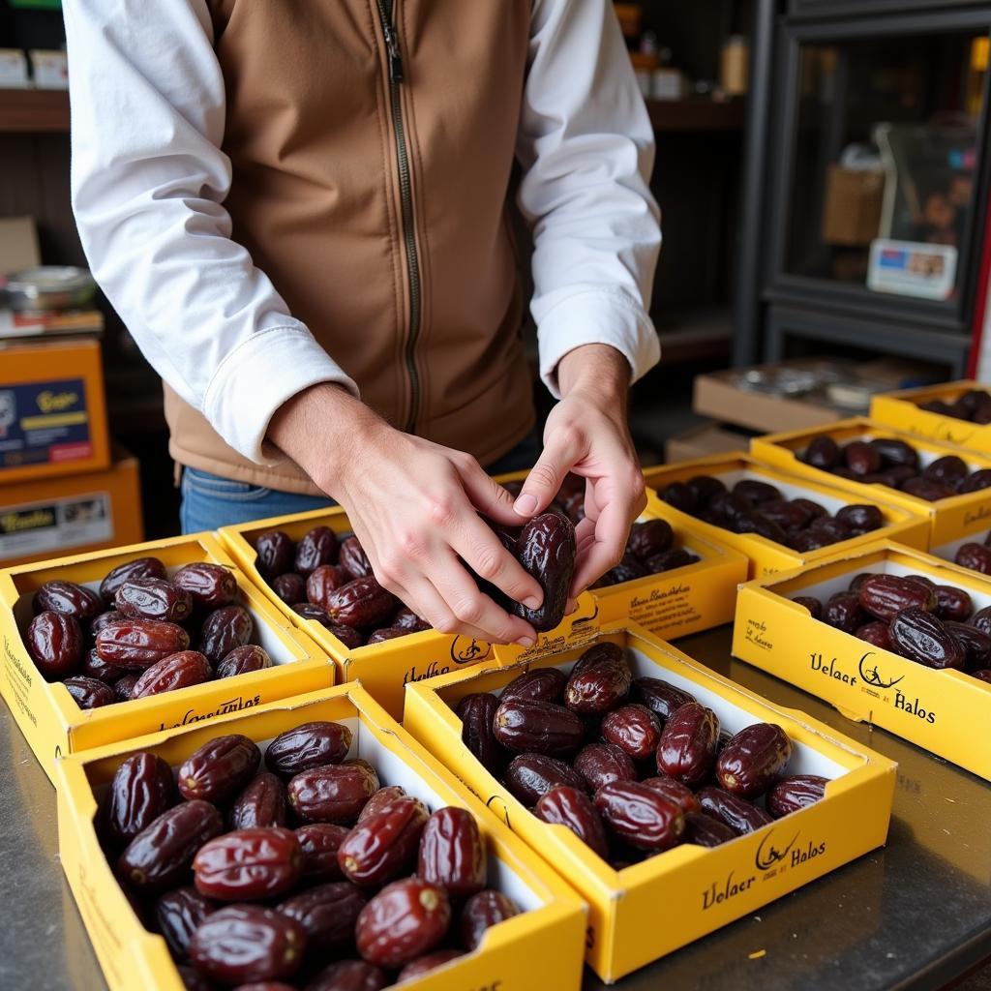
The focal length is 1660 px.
Whats the length of the dark red date seen at (x=249, y=864)
Tell me briefly.
Best guess, 0.045 meters.
Please work out how wide the dark red date seen at (x=249, y=864) is. Tell me briefly.
Looks like 0.029 meters.
Work out how far the dark red date seen at (x=249, y=864) is from the camera's viewpoint. Tell me briefly.
0.678 meters or so.
